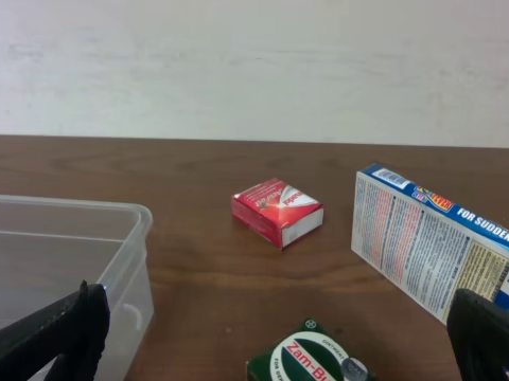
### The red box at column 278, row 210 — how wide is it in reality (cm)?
8.5 cm

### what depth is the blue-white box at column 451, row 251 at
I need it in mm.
259 mm

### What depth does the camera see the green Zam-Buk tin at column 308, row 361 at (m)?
0.233 m

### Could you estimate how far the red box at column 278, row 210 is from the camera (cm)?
37.3 cm

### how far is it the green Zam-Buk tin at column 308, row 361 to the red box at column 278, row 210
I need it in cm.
17.0 cm

